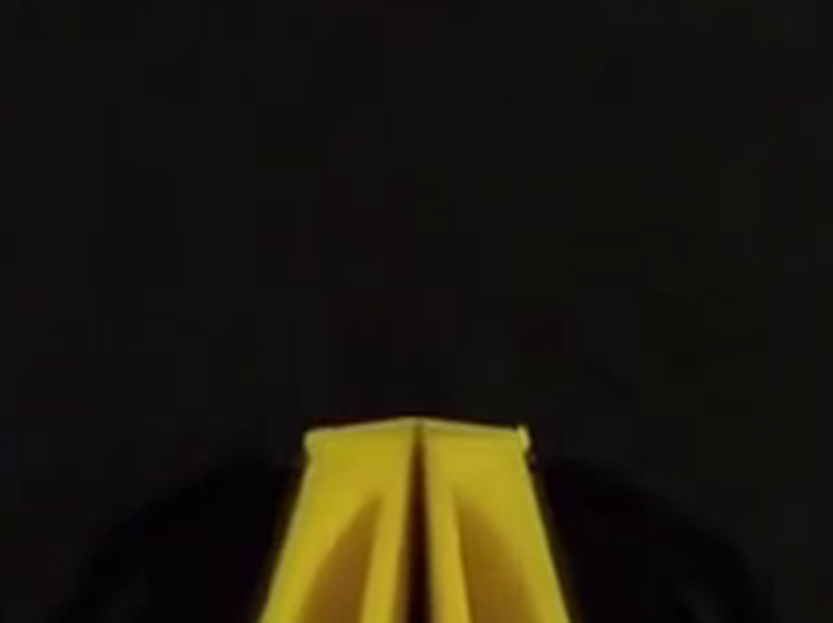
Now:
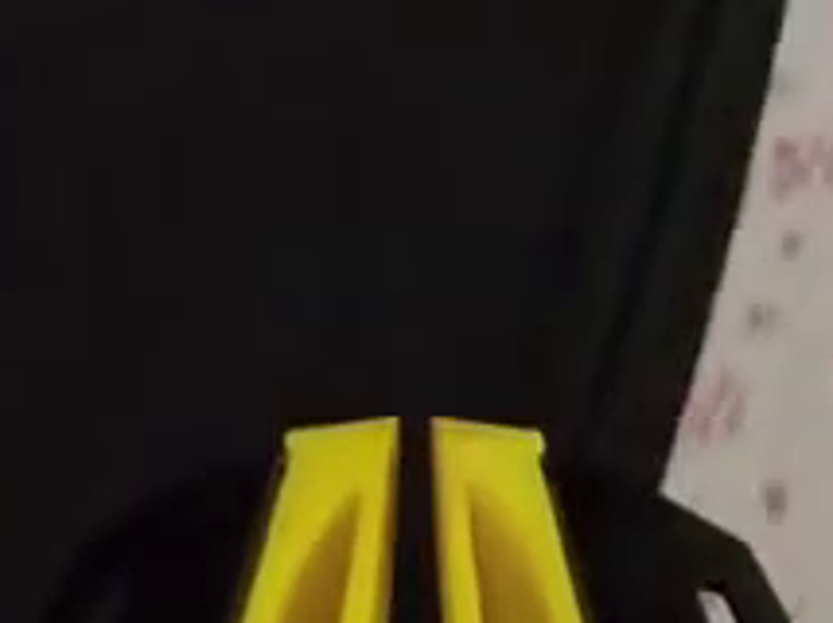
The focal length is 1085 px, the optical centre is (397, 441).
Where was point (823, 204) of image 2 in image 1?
out of view
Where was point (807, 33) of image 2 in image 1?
out of view
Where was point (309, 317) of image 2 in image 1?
out of view
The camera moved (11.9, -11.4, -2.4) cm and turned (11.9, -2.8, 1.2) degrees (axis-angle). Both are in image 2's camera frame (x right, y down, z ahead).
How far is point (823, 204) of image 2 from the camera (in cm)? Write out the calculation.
Match in image 1: out of view, so can't triangulate
Depth by eye ≈ 22.4 cm
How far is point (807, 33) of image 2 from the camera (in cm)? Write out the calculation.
Match in image 1: out of view, so can't triangulate
Depth by eye ≈ 23.7 cm
